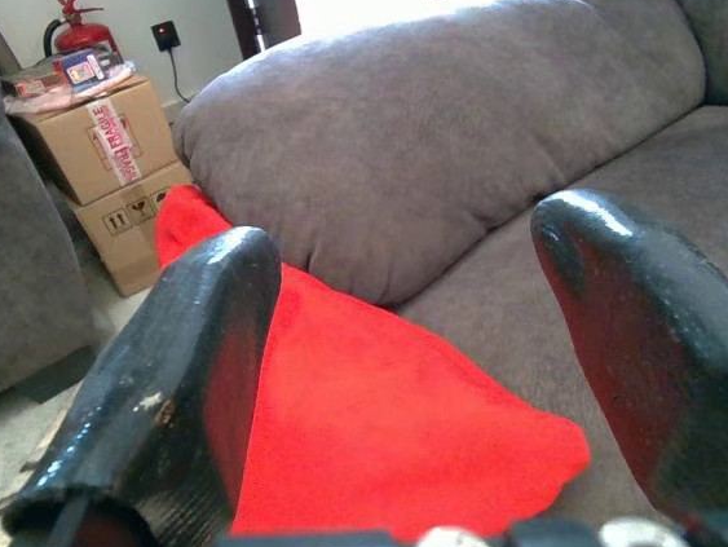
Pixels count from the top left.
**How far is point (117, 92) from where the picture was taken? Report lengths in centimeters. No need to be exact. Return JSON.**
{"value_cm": 99}

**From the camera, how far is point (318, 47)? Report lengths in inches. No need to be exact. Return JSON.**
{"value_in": 18}

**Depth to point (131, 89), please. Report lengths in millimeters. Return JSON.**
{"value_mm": 998}

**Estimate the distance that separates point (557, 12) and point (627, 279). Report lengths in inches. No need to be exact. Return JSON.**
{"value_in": 22}

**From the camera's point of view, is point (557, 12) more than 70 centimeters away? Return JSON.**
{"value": false}

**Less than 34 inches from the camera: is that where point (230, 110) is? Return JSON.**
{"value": true}

